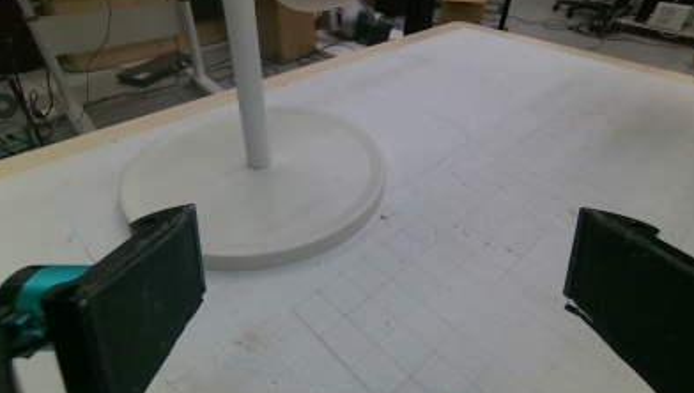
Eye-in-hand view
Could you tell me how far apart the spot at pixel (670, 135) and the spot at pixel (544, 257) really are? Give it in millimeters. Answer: 268 millimetres.
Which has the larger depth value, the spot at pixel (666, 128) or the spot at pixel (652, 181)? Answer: The spot at pixel (666, 128).
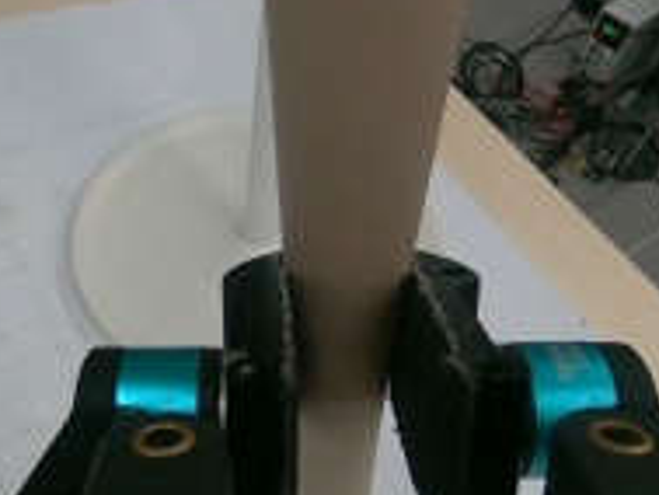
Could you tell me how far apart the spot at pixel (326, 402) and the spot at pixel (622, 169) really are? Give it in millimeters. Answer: 1537 millimetres.
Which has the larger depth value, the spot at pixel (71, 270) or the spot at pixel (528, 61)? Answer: The spot at pixel (528, 61).
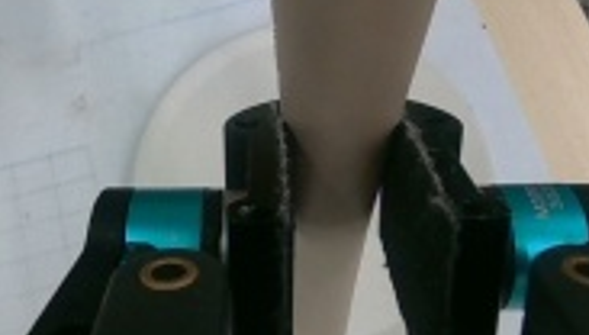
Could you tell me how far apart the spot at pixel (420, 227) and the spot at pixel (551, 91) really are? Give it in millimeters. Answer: 395 millimetres.
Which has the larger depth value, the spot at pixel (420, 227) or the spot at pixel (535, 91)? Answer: The spot at pixel (535, 91).
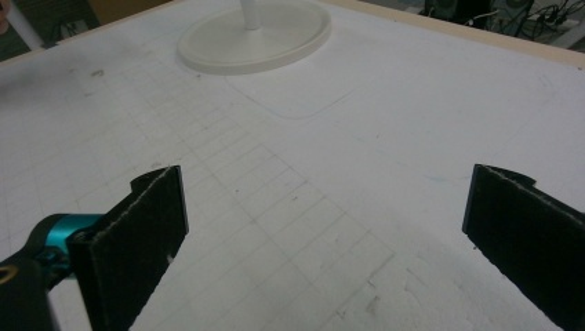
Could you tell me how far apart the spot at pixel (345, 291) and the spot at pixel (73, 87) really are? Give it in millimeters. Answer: 413 millimetres.
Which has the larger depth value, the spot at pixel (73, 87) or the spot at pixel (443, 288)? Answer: The spot at pixel (73, 87).
